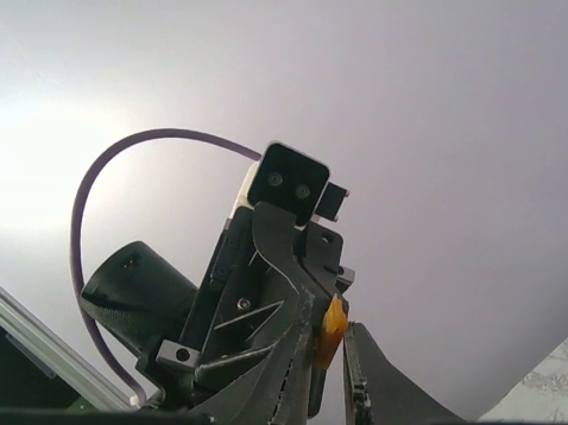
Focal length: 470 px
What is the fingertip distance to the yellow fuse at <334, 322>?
roughly 1.4 cm

